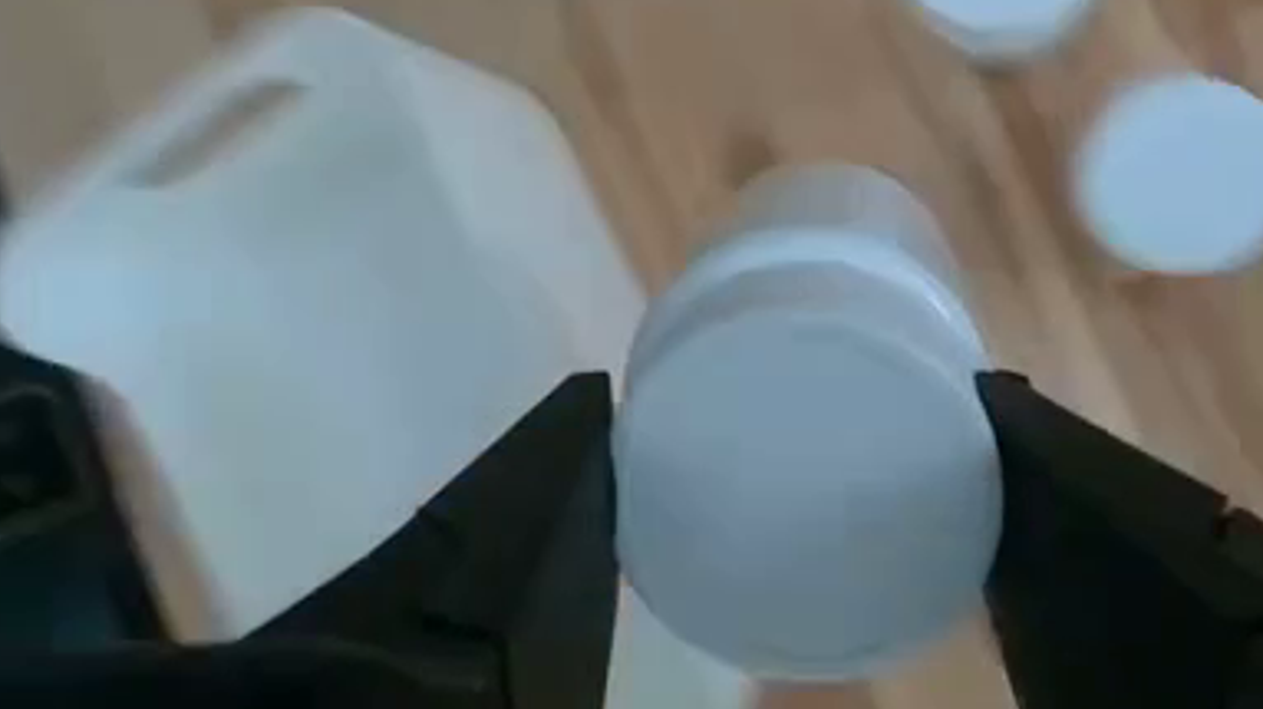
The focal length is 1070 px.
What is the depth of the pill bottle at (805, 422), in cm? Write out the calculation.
Actual size ≈ 3.2 cm
Edges: (618, 422), (987, 422)
Size in pixels = 987 - 618 = 369 px
Distance = focal length · actual size / size in pixels = 1070 · 3.2 / 369 = 9.3 cm
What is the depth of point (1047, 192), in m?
0.269
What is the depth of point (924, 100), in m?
0.277
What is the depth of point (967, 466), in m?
0.092
